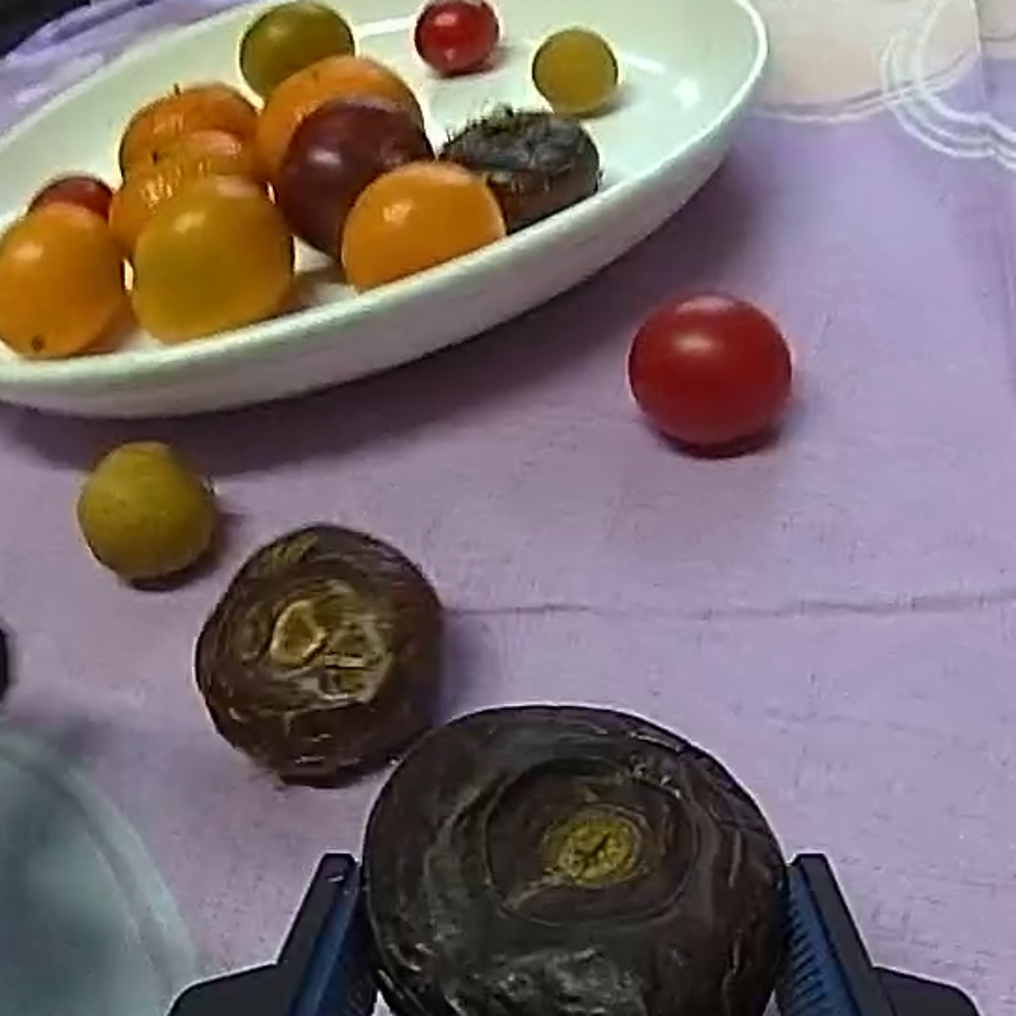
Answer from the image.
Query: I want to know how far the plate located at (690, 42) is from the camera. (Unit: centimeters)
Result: 30.9 centimeters.
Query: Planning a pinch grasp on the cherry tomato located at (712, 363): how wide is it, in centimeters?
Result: 3.0 centimeters.
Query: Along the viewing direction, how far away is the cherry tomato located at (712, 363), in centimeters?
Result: 20.8 centimeters.
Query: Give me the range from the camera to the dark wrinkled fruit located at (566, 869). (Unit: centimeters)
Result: 10.9 centimeters.
